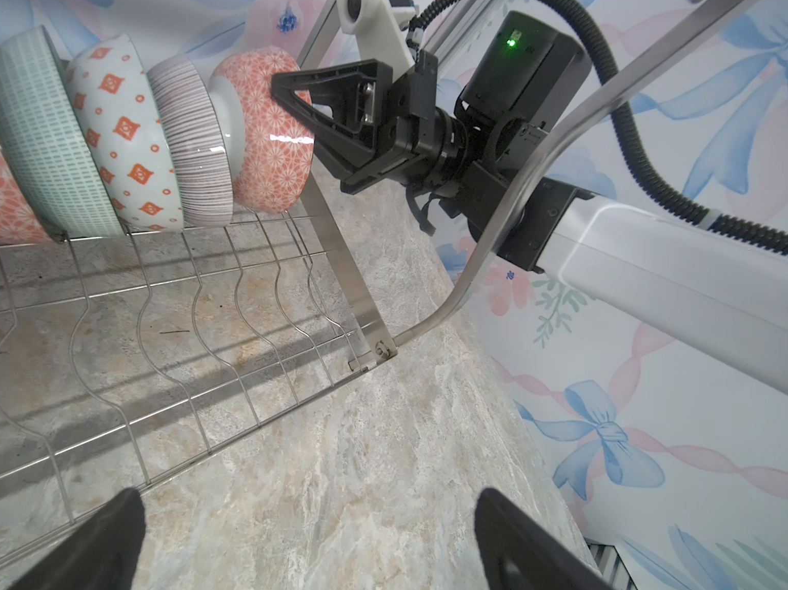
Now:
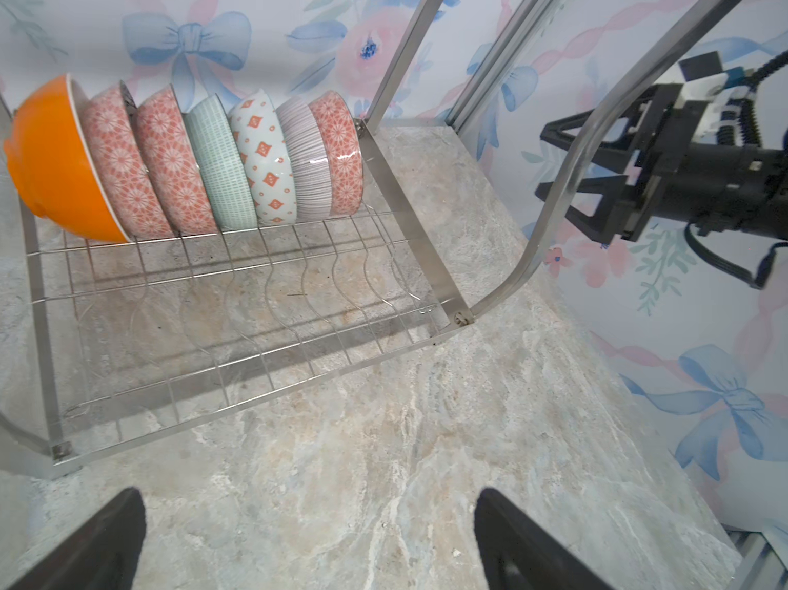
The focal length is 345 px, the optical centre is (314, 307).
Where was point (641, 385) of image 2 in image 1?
[531, 412]
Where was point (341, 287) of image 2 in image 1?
[237, 319]
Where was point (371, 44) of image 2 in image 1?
[290, 16]
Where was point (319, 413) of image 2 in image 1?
[194, 501]
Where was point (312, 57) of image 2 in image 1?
[216, 13]
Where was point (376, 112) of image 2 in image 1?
hidden
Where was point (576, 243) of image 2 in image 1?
[485, 270]
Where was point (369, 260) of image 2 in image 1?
[279, 281]
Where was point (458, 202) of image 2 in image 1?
[378, 217]
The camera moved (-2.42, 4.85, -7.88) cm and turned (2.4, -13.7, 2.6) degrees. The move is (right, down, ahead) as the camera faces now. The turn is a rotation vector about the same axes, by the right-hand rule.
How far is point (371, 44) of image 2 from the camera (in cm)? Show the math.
Match in image 1: (290, 16)
Lens distortion: small, but non-square pixels can throw off triangulation
Depth by eye ≈ 50.2 cm
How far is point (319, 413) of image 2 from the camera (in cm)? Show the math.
Match in image 1: (194, 501)
Lens distortion: small, but non-square pixels can throw off triangulation
Depth by eye ≈ 33.5 cm
